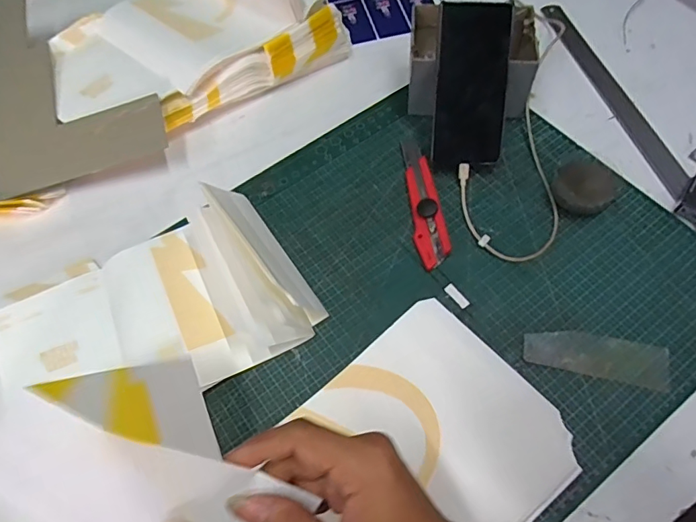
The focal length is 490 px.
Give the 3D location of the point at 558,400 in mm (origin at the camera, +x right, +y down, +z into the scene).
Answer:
(185, 122, 429)

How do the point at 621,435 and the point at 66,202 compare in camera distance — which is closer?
the point at 621,435

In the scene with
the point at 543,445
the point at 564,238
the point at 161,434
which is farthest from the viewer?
the point at 564,238

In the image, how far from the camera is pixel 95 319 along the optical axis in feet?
1.60

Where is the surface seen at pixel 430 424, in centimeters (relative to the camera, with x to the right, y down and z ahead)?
(7.1, 14.0, 41.8)

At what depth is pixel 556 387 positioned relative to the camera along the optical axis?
1.427ft

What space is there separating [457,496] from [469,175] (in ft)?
1.08

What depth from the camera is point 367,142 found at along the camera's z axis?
0.59 m

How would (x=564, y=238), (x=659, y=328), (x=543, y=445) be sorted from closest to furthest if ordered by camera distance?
(x=543, y=445)
(x=659, y=328)
(x=564, y=238)

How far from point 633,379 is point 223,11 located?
25.80 inches

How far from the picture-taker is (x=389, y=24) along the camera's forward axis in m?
0.71

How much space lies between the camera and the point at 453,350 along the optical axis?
446mm

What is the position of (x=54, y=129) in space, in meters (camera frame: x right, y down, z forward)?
(-0.349, -0.156, 0.583)

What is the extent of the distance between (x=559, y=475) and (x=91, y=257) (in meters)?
0.51

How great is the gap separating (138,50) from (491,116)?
0.43 metres

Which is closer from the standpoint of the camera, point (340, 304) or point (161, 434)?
point (161, 434)

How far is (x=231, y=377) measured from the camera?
1.492ft

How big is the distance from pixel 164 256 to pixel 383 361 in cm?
25.2

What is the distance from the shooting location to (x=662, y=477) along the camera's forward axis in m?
0.40

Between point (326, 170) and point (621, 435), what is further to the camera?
point (326, 170)

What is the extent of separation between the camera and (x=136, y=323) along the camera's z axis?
1.576 feet

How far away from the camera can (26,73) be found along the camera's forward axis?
60.8 cm

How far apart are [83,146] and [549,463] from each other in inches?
23.41
